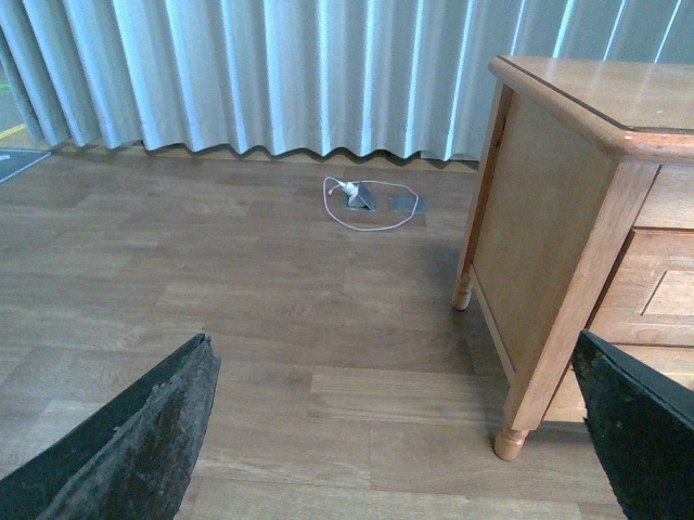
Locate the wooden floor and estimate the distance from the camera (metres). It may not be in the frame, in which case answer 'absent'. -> (218,282), 1.0 metres
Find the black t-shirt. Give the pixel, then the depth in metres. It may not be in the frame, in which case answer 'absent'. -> absent
